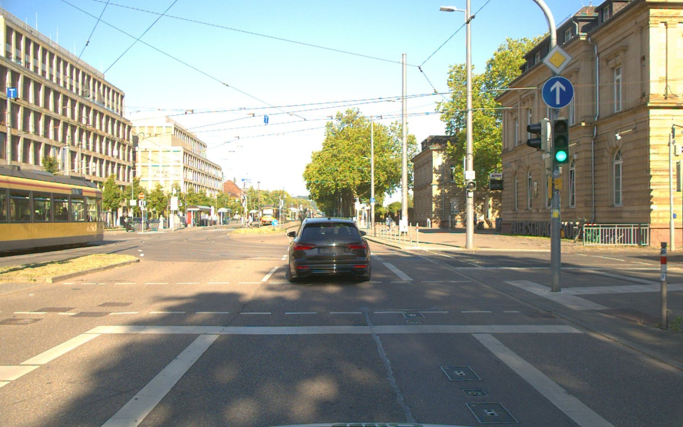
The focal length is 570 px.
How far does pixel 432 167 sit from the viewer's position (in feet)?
241

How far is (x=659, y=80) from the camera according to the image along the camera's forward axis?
994 inches

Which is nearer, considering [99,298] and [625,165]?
[99,298]

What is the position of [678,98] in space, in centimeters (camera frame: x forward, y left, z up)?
(2522, -1455, 465)

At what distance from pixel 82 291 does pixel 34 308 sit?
2.35m

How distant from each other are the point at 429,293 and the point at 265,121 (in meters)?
15.5

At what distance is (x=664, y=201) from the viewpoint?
25.0m

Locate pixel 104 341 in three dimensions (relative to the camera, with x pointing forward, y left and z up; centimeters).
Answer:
(684, 289, -150)

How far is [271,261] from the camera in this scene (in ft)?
61.5

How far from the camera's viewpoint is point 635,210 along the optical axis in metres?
26.3

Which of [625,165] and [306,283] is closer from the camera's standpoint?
[306,283]

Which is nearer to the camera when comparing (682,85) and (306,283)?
(306,283)

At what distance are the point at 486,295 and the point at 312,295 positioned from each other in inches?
129

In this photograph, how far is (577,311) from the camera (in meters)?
8.98

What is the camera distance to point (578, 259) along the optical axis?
59.1ft

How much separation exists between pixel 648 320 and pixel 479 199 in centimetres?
6809

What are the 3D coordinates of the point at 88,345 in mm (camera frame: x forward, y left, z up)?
(6688, 3007, -1500)

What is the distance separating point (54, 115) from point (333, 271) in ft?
262

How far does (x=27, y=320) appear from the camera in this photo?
8387 mm

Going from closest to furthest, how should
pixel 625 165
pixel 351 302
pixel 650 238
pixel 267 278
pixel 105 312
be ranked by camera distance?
pixel 105 312 → pixel 351 302 → pixel 267 278 → pixel 650 238 → pixel 625 165

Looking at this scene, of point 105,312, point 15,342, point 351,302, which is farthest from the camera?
point 351,302

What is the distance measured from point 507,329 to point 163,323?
478 centimetres

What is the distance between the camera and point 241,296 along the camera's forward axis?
10.7 meters
